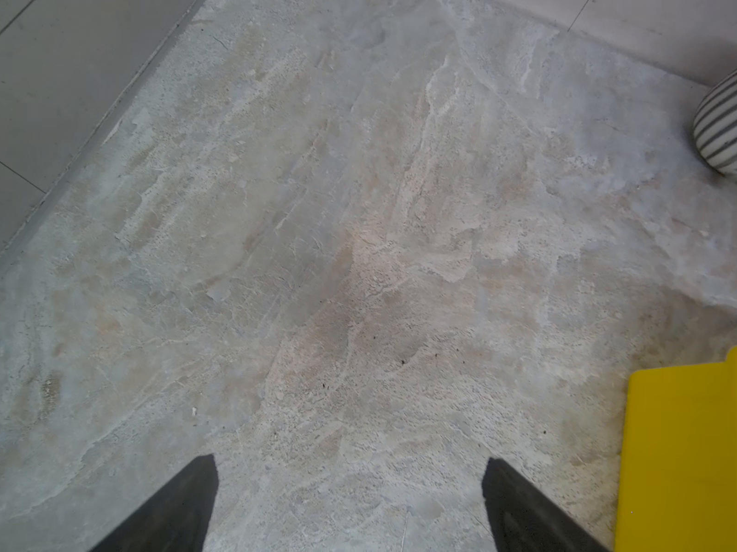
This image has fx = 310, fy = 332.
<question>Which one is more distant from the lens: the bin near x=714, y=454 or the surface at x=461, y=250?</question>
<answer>the surface at x=461, y=250</answer>
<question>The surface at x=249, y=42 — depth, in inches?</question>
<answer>approximately 11.3 inches</answer>
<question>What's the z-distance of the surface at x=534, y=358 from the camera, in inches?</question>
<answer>approximately 9.0 inches</answer>
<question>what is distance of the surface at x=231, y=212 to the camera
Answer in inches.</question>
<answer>approximately 9.3 inches</answer>
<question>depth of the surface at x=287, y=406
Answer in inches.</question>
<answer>approximately 7.9 inches</answer>
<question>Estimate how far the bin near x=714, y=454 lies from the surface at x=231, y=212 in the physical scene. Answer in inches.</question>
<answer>approximately 12.7 inches</answer>
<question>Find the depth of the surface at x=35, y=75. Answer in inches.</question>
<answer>approximately 9.1 inches</answer>
